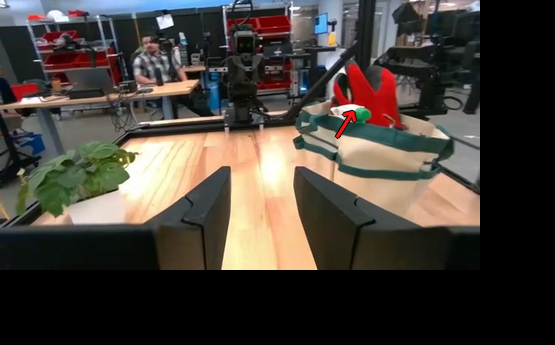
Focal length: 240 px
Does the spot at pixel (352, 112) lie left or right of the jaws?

Right

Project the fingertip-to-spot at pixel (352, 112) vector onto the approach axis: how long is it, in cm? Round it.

19 cm

